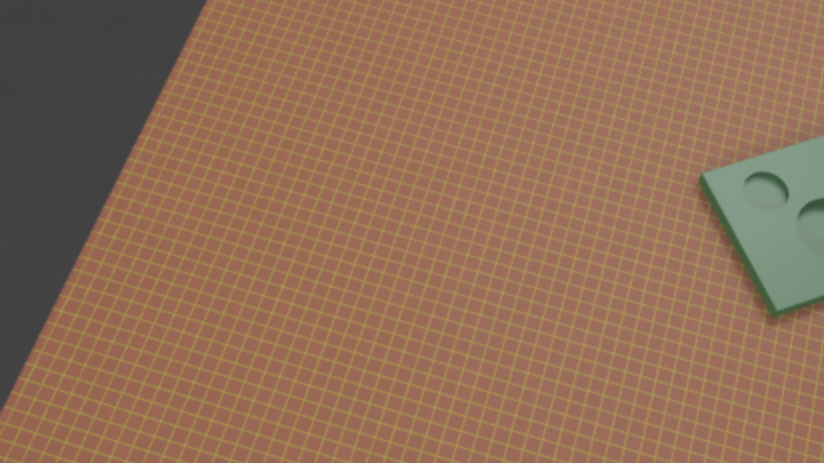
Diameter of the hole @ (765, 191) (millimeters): 29 mm
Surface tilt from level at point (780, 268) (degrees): 0 degrees
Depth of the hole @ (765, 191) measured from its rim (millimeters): 5 mm
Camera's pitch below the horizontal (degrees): 62 degrees
